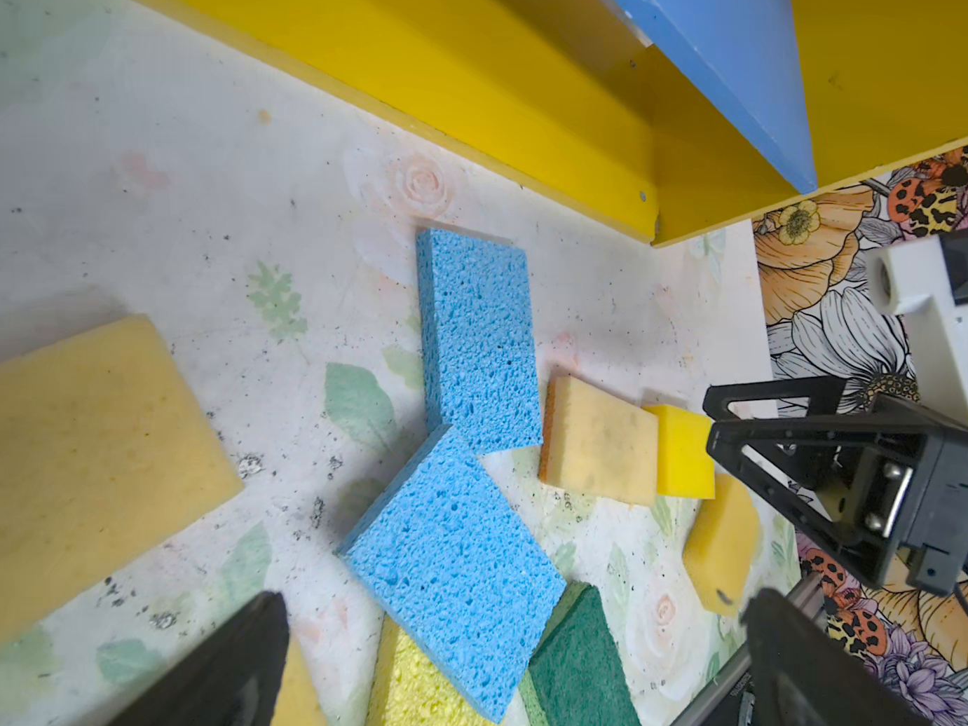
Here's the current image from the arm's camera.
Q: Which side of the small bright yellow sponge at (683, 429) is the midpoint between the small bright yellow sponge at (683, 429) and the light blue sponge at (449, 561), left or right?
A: Left.
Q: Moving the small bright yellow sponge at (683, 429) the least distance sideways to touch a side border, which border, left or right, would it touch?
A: Right.
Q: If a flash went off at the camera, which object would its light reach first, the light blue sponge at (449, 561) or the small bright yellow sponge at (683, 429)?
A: The light blue sponge.
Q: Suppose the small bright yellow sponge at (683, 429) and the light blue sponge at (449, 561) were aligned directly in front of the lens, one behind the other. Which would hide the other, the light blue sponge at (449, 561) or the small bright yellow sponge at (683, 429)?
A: The light blue sponge.
